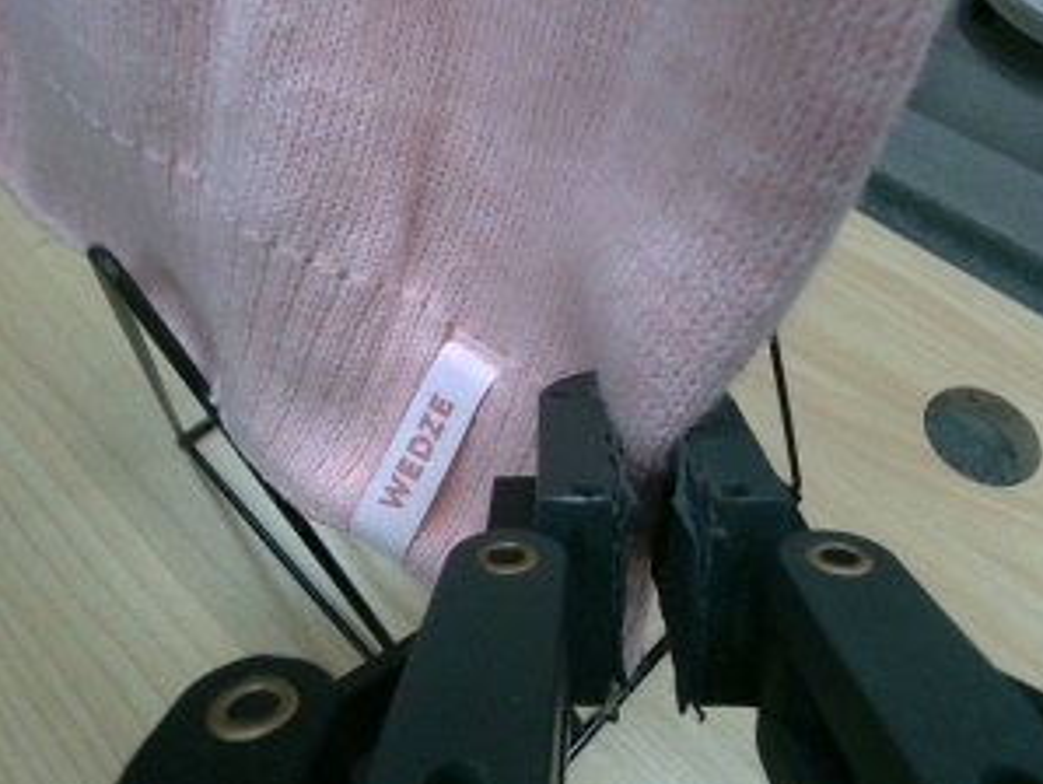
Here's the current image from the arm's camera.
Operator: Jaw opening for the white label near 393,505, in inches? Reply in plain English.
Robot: The white label near 393,505 is roughly 0.4 in across.
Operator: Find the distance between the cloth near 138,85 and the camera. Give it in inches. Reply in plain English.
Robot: The cloth near 138,85 appears at a camera distance of 4.4 in.
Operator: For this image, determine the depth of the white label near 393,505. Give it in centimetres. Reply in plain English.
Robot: The depth of the white label near 393,505 is 14.0 cm.
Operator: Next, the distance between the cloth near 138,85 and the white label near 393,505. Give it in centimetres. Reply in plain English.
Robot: The real-world distance between the cloth near 138,85 and the white label near 393,505 is approximately 7.9 cm.
